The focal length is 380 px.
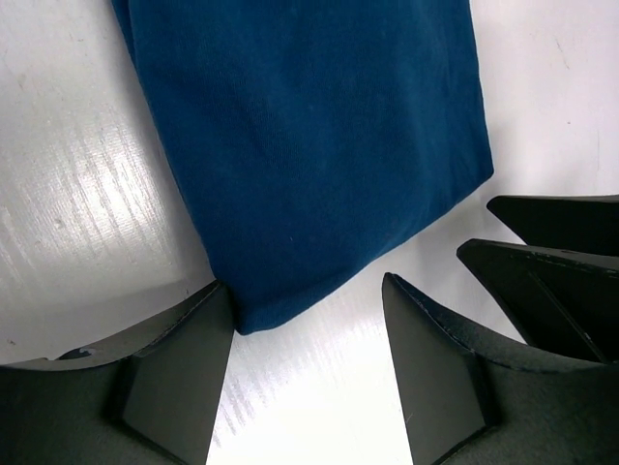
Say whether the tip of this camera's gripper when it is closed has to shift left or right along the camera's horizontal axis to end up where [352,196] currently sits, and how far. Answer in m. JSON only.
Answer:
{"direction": "right", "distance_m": 0.023}

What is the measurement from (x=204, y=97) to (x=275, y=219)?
0.048 meters

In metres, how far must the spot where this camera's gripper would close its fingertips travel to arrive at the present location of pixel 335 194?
0.039

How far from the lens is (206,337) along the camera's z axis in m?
0.110

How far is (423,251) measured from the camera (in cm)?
22.8

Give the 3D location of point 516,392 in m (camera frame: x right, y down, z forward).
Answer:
(0.030, 0.021, 0.051)

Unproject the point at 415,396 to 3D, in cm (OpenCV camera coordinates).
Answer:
(3.1, 4.2, 10.2)

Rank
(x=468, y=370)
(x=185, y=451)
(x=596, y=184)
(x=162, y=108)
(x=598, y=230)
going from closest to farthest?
(x=468, y=370)
(x=185, y=451)
(x=162, y=108)
(x=598, y=230)
(x=596, y=184)

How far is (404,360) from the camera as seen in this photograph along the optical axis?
11.4 cm

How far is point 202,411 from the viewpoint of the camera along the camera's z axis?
0.106 m

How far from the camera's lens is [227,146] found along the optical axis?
0.130m

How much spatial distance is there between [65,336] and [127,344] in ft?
0.184

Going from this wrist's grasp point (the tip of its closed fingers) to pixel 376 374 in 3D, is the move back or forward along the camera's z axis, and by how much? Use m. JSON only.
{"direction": "forward", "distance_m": 0.064}

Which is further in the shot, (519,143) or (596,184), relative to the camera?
(596,184)

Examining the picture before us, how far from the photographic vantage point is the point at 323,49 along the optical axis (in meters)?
0.137

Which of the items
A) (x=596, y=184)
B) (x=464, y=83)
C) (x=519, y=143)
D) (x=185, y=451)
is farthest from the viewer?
(x=596, y=184)

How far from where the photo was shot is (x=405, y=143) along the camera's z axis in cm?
16.1

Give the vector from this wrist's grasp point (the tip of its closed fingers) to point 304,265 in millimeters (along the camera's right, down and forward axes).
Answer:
(3, -8, 0)

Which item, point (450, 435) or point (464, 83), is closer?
point (450, 435)

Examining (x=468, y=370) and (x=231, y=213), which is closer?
(x=468, y=370)

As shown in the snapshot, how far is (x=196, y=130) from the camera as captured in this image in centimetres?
12.6

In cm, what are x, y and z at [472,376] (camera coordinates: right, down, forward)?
(3.0, 2.3, 6.5)

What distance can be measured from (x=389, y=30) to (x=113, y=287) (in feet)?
0.459

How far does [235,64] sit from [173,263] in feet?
0.236

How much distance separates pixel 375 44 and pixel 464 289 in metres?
0.182

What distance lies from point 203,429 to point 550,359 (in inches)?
3.52

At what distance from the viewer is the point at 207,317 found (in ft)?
0.364
